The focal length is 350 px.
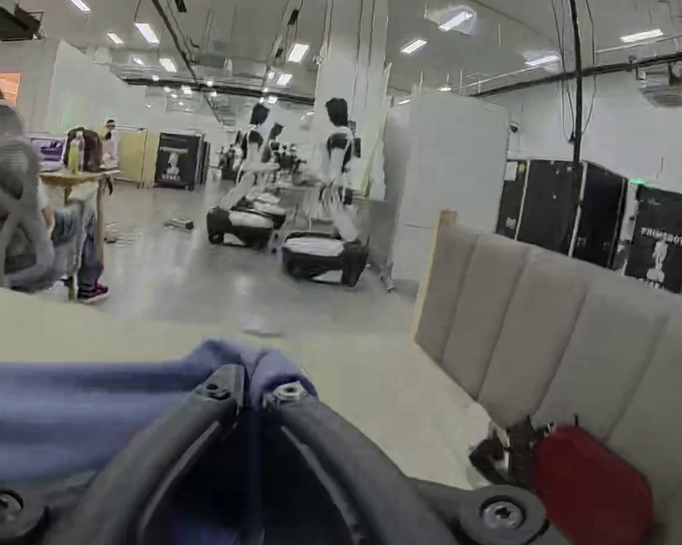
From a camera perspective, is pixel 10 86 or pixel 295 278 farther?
pixel 10 86

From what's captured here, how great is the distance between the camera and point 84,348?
58.5cm

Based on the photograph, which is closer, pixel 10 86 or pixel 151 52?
pixel 10 86

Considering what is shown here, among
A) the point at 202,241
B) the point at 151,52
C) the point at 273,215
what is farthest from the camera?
the point at 151,52

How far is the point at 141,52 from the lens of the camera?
17.900 ft

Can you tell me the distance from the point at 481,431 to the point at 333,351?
15.94 inches

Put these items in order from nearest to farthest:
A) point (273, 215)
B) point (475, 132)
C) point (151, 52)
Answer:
1. point (475, 132)
2. point (273, 215)
3. point (151, 52)

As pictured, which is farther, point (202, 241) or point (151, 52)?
point (151, 52)

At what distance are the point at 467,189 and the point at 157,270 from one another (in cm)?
266.5

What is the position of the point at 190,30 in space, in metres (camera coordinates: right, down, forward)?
(-3.060, -5.193, 5.764)

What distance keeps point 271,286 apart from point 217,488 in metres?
2.611

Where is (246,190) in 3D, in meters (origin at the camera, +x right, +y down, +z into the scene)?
(-0.981, -0.851, 3.476)

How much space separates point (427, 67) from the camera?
630.8cm

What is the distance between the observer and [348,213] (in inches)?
117.77

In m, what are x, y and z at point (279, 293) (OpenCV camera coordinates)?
(-0.441, 0.159, 2.536)

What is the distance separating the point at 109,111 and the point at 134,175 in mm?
1655

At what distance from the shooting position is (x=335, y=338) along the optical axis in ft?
3.067

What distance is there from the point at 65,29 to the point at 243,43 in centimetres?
396.2

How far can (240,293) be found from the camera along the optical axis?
2381 mm

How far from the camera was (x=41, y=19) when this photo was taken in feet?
11.959

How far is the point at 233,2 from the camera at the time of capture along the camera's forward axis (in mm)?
5250

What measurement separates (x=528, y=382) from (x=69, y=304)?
1.061 m

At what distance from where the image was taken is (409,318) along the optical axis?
2.536 metres
